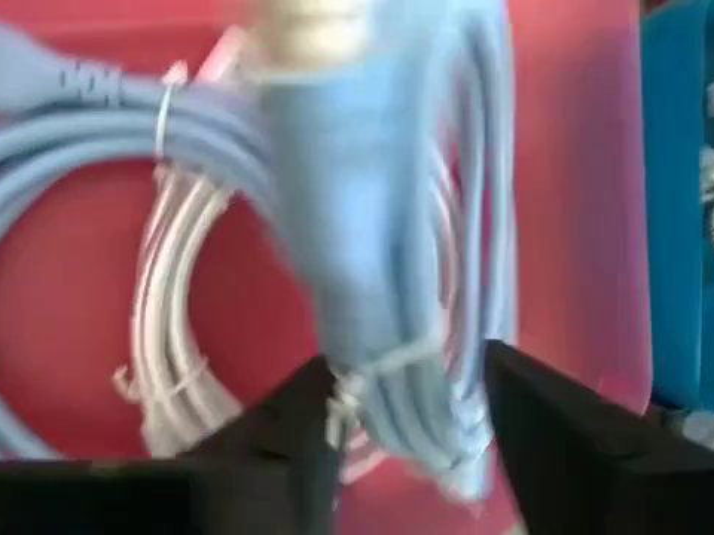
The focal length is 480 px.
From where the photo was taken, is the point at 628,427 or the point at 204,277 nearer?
the point at 628,427

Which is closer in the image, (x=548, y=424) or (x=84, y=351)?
(x=548, y=424)

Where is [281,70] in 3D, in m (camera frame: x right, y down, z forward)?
(-0.013, -0.034, 0.083)

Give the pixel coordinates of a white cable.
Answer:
(180,321)

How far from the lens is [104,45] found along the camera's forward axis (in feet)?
0.447

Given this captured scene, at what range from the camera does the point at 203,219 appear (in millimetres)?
139

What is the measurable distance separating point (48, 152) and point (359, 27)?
87mm

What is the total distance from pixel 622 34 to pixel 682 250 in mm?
93

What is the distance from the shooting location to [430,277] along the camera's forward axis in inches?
3.88

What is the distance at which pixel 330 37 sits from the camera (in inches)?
3.28

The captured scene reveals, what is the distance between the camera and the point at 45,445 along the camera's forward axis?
146 mm

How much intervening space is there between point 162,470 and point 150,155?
113 mm

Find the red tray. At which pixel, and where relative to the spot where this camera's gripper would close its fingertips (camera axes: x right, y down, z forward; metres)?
[24,311], offset (-0.108, -0.008, 0.030)

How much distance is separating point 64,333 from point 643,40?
0.236 metres

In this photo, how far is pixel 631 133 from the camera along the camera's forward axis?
16.7 centimetres

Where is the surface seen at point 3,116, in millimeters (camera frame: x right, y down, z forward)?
(-86, -37, 119)

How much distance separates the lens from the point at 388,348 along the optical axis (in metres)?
0.101

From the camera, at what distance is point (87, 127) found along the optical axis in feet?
0.400

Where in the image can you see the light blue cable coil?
[381, 223]

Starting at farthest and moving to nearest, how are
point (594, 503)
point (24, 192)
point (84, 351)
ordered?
1. point (84, 351)
2. point (24, 192)
3. point (594, 503)
